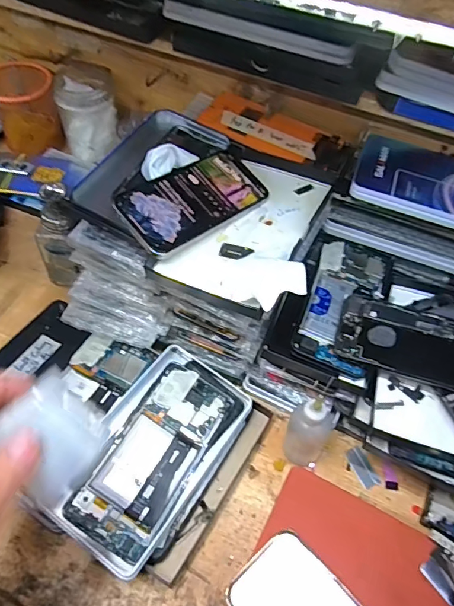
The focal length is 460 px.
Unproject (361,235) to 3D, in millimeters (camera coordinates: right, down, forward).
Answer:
(150, -75, 508)

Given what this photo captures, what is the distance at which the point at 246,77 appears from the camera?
0.526 meters

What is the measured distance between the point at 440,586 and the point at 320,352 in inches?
8.30

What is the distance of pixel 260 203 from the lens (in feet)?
1.486

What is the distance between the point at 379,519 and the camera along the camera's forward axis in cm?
40.5

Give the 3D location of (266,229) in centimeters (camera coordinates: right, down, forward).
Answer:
(3.7, -7.0, 43.5)

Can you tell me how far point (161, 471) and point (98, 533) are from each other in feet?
0.214

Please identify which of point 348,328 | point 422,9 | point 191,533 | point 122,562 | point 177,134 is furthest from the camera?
point 177,134

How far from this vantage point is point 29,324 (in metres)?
0.497

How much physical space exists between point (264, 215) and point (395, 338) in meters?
0.172

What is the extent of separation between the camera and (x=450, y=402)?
1.326ft

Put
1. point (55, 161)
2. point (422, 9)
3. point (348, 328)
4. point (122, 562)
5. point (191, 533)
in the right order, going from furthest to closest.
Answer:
point (55, 161), point (348, 328), point (191, 533), point (122, 562), point (422, 9)

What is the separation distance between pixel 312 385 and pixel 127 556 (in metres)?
0.212

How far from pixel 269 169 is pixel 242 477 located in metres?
0.309

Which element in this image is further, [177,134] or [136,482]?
[177,134]

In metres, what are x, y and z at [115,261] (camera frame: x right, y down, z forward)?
(-0.099, -0.037, 0.408)

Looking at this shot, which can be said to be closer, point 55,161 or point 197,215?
point 197,215

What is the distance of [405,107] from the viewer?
0.414 meters

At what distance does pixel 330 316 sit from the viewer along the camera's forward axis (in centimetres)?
45.2

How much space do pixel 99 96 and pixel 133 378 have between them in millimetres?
354

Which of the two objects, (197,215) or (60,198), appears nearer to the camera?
(197,215)

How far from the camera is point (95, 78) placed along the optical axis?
59.0 cm

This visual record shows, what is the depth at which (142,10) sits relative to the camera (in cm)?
44.8
